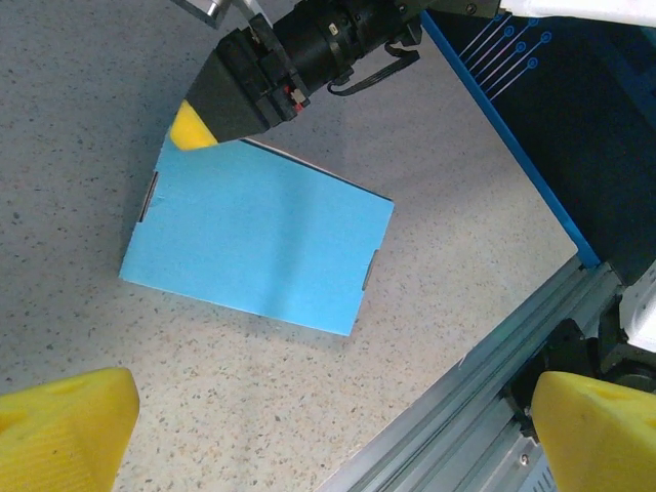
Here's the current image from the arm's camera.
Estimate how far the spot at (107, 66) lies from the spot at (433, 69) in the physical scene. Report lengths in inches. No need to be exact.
Approximately 21 in.
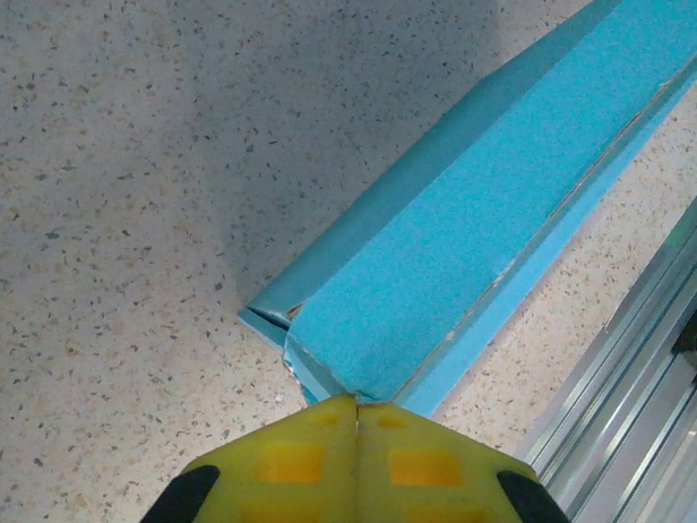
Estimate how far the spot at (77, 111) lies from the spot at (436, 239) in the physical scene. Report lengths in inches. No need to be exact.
Approximately 7 in.
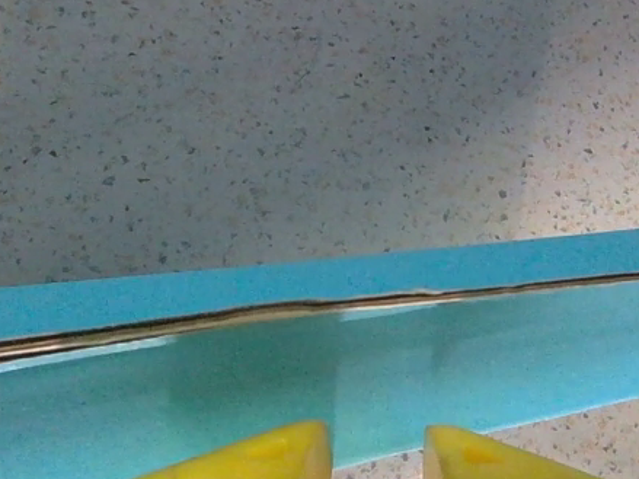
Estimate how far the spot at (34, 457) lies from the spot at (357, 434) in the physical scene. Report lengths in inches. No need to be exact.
Approximately 2 in.
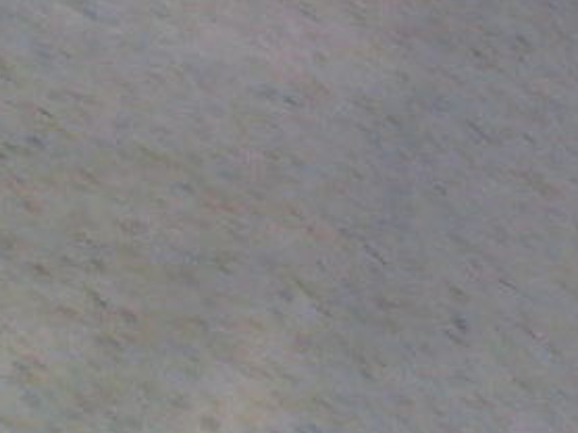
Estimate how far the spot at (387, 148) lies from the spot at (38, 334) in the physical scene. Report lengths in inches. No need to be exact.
Approximately 6 in.
